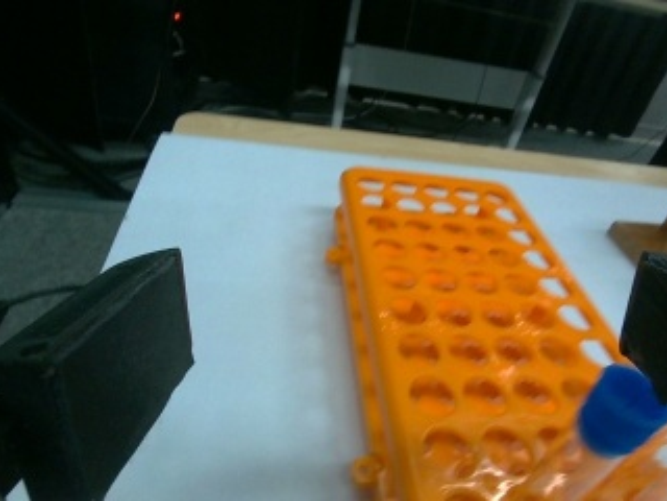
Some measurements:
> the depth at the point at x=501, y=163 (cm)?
Roughly 51.7 cm.
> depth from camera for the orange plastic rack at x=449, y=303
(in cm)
Approximately 21.6 cm.
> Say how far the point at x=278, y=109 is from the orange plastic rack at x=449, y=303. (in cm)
About 161.8 cm, straight-line.
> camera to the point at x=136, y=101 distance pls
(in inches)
Maybe 53.6 in.
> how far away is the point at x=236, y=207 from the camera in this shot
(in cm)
Approximately 33.3 cm.
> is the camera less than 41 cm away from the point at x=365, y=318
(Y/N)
Y.
